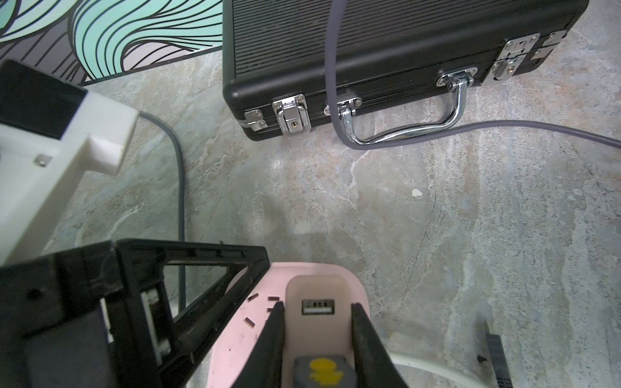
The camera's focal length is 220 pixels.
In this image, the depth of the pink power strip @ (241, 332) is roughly 0.14 m.
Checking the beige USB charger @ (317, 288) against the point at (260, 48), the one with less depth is the beige USB charger @ (317, 288).
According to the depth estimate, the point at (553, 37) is 0.19 m from the camera.
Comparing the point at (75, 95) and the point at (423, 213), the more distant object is the point at (423, 213).
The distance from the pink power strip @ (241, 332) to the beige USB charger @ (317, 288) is 0.09 m.
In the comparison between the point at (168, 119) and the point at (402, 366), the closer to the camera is the point at (402, 366).
